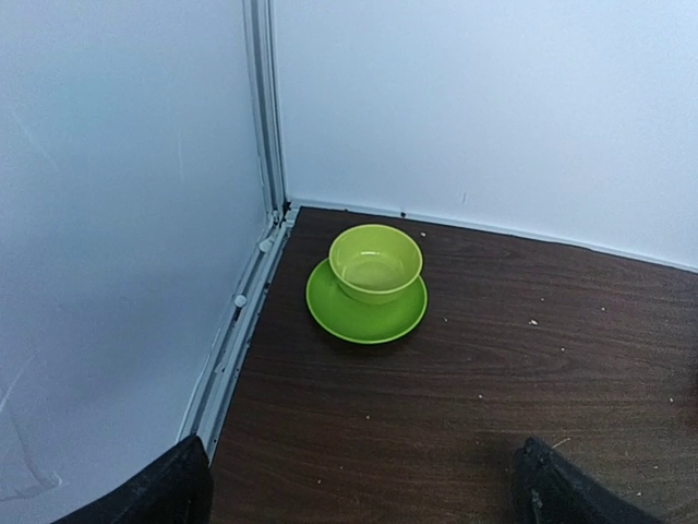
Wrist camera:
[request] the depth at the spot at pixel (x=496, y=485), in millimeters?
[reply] 319
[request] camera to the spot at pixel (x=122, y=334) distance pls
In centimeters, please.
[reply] 27
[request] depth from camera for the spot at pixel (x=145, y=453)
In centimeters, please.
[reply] 30
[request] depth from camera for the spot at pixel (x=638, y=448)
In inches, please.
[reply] 13
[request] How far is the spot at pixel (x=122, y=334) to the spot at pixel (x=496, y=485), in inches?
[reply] 15
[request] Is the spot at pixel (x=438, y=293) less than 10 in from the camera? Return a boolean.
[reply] false
